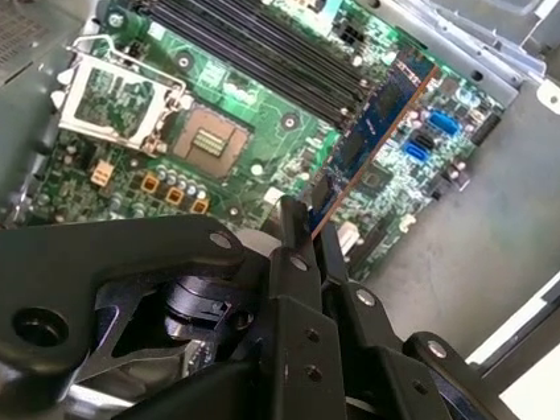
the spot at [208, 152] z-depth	35 cm
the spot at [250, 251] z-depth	13 cm
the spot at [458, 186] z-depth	36 cm
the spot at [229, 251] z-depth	11 cm
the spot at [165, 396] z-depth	7 cm
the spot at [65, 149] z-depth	34 cm
